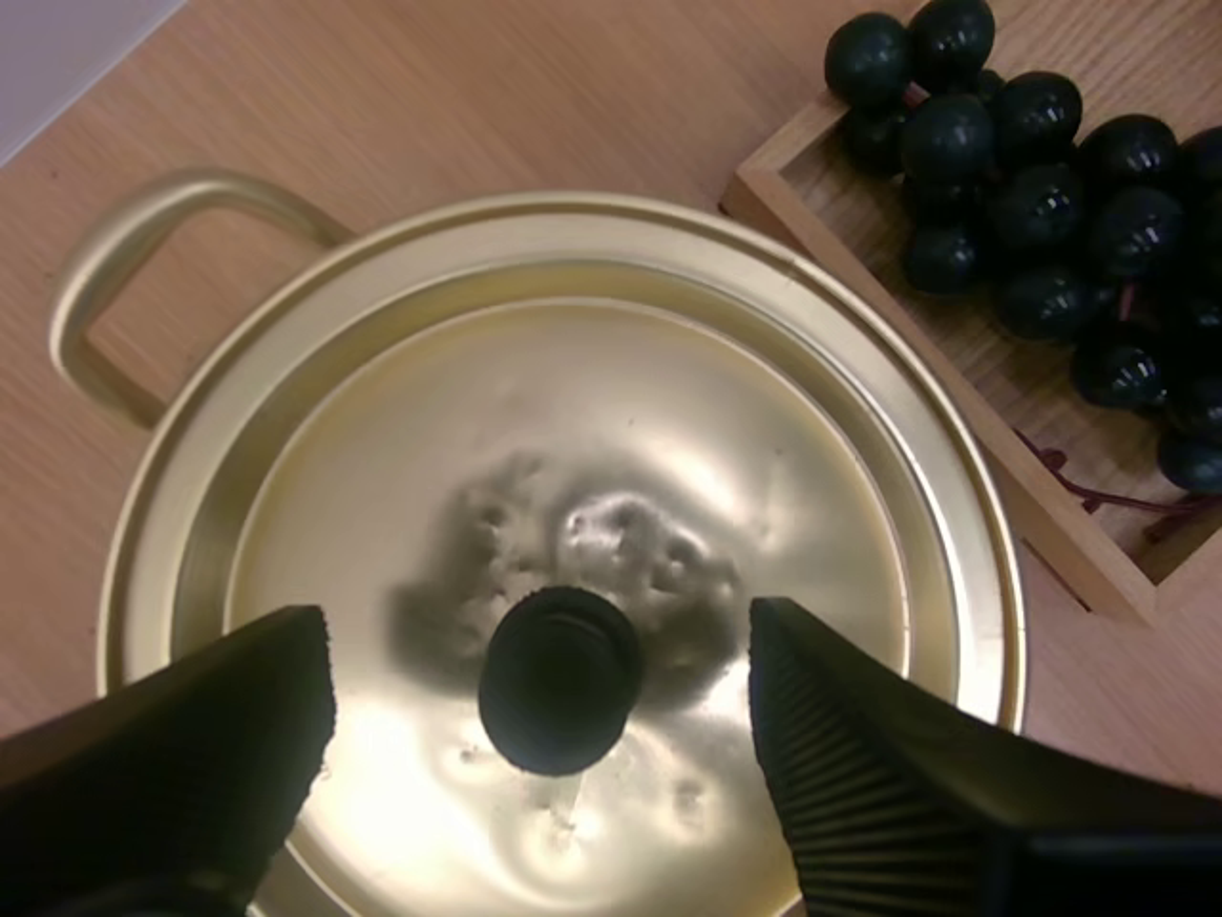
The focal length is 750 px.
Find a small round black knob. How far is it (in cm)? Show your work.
Location: (558, 677)
Endpoints: (519, 769), (597, 595)
Size in pixels = √((597 − 519)² + (769 − 595)²) = 191 px
Actual size ≈ 3.1 cm
Distance = focal length × actual size / size in pixels = 750 × 3.1 / 191 = 12.2 cm
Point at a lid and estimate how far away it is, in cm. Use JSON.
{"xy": [575, 423], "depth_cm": 14.0}
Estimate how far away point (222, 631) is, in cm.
14.2
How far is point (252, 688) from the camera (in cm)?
9.3
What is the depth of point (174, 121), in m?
0.213
